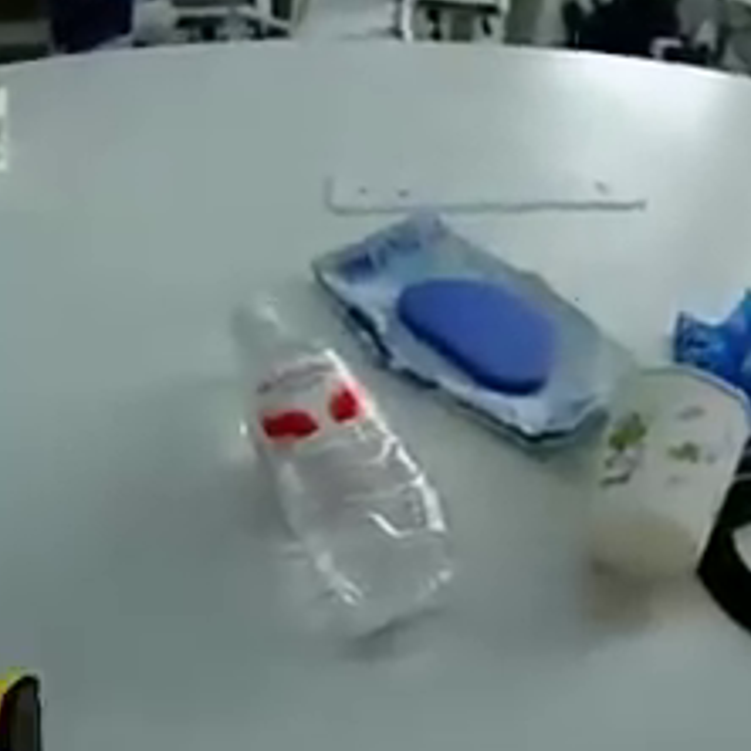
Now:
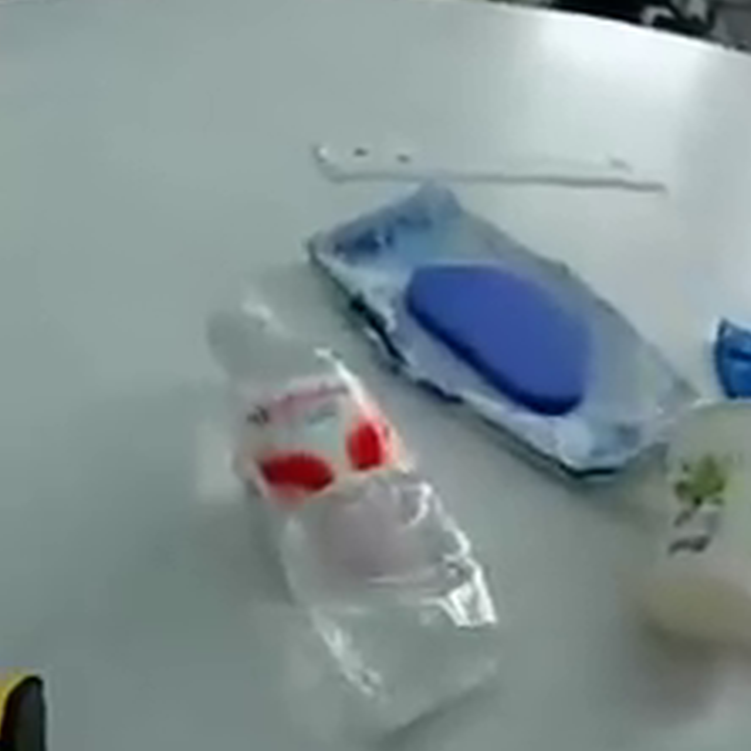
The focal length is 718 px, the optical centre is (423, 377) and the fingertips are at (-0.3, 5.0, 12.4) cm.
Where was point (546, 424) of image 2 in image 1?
[510, 401]
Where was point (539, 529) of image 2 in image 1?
[501, 484]
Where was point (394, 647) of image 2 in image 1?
[370, 567]
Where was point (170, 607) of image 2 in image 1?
[190, 547]
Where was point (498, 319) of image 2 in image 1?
[475, 321]
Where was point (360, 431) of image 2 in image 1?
[342, 395]
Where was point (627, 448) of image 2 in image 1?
[576, 416]
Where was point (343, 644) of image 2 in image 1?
[329, 563]
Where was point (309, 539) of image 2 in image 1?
[300, 479]
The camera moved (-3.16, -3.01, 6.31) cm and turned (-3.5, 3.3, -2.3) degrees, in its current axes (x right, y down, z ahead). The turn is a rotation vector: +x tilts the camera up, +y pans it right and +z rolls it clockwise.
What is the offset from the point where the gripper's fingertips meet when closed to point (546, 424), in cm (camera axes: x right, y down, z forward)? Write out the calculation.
Same point in image 1: (510, 401)
Lens distortion: small
With the camera's turn undone = (510, 401) rotated by (3.5, -3.3, 2.3) degrees = (468, 360)
Shift in x = 468 − 546 = -78 px
Pixels from centre = 468 − 423 = 45 px
Depth = (focal length × move right − pixels from centre × move ahead) ÷ shift = (718 × (-3.16) − 45 × 6.31) ÷ (-78) = (-2268.88 − 283.95) ÷ (-78) = -2552.83 ÷ (-78) = 32.7 cm
Right of the camera = (x − centre x) × depth ÷ focal length = (546 − 423) × 32.7 ÷ 718 = 5.6 cm
Down from the camera = (y − centre y) × depth ÷ focal length = (424 − 377) × 32.7 ÷ 718 = 2.1 cm
From the fingertips = (right, down, depth) − fingertips = (5.6, 2.1, 32.7) − (-0.3, 5.0, 12.4) = (5.9, -2.9, 20.3) cm
Would closing now pinch that exact spot? no
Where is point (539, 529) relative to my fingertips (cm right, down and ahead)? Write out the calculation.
Same point in image 1: (501, 484)
Lens distortion: small
With the camera's turn undone = (501, 484) rotated by (3.5, -3.3, 2.3) degrees = (456, 441)
Shift in y = 441 − 529 = -88 px
Pixels from centre = 441 − 377 = 64 px
Depth = (focal length × move down − pixels from centre × move ahead) ÷ shift = (718 × (-3.01) − 64 × 6.31) ÷ (-88) = (-2161.18 − 403.84) ÷ (-88) = -2565.02 ÷ (-88) = 29.1 cm
Right of the camera ≈ 4.8 cm
Down from the camera ≈ 6.3 cm
From the fingertips = (right, down, depth) − fingertips = (4.8, 6.3, 29.1) − (-0.3, 5.0, 12.4) = (5.1, 1.3, 16.7) cm
Would closing now pinch that exact spot? no
